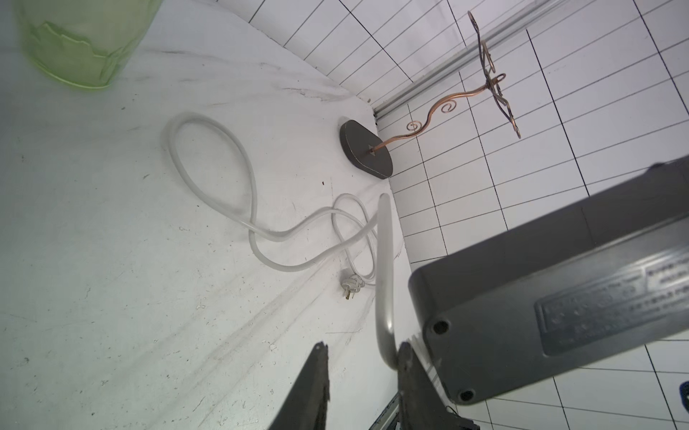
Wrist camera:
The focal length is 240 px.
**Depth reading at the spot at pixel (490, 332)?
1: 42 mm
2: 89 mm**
2

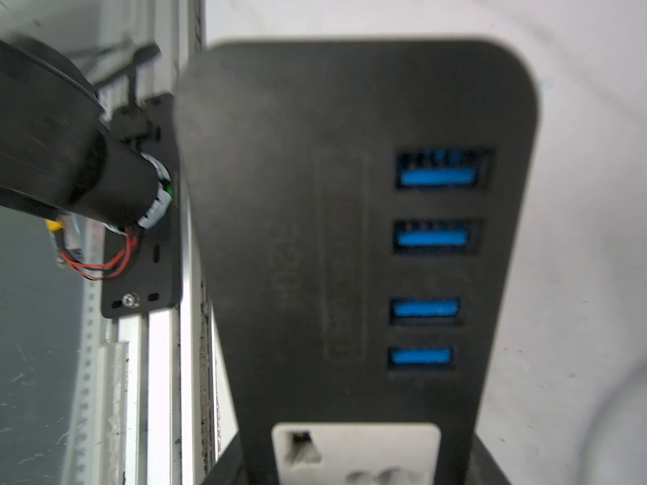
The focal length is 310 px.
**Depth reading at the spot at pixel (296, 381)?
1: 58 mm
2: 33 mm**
1

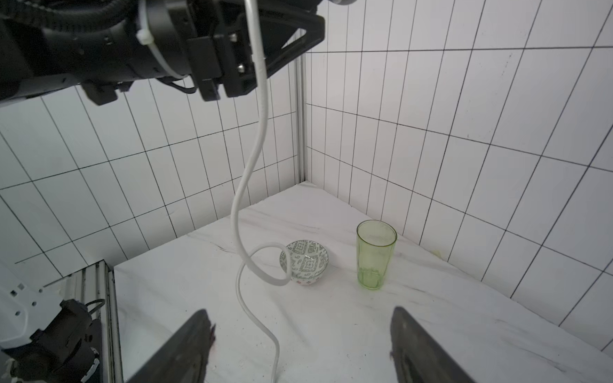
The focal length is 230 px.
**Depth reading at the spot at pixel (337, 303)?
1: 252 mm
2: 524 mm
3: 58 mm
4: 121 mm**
2

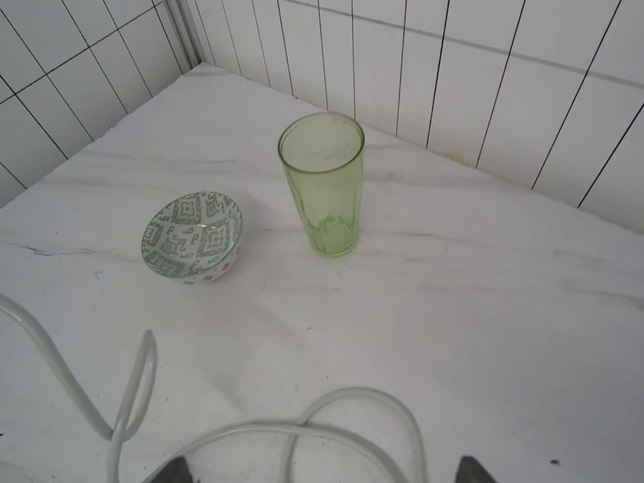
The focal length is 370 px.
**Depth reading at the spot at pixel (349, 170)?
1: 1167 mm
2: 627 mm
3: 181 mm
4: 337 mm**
4

